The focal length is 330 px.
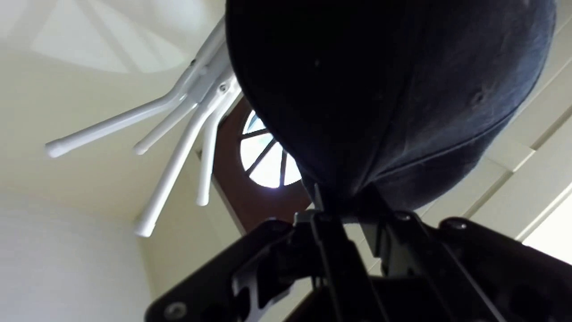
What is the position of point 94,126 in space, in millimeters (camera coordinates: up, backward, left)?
(42, -371, 220)

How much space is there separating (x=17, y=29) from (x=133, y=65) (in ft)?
1.31

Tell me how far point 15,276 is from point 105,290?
1.035 feet

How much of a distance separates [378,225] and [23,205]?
1.82 metres

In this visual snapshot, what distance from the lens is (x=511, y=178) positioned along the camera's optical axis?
3.167 feet

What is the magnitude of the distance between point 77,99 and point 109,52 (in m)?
0.26

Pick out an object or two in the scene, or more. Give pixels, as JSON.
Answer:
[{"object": "snapback", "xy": [429, 89]}]

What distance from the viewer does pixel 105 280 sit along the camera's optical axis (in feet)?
4.66

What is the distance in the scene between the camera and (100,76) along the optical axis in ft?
4.64

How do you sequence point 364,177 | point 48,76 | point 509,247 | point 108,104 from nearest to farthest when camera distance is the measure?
point 509,247, point 364,177, point 48,76, point 108,104

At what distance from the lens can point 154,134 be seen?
0.47 meters

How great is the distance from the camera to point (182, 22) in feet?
4.64

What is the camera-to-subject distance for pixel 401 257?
10.6cm

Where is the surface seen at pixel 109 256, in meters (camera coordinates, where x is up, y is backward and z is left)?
(-0.438, -1.539, 0.839)

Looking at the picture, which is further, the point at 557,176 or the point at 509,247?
the point at 557,176

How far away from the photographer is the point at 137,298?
4.785 feet

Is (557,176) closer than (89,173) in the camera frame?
Yes

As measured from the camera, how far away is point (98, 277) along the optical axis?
4.616ft
